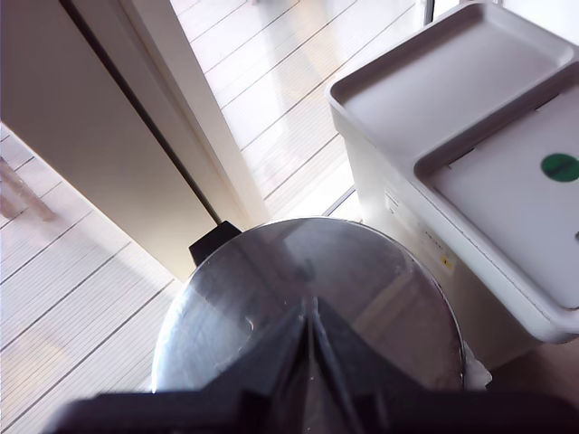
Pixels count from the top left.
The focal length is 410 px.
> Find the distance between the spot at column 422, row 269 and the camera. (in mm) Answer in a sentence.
It's 398mm away.
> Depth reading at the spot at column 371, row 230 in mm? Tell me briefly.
429mm or so.
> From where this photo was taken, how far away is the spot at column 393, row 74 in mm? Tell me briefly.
Looks like 516mm.
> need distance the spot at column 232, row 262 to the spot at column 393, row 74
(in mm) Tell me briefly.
About 308mm.
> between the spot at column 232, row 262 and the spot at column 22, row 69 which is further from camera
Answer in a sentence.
My answer is the spot at column 232, row 262.
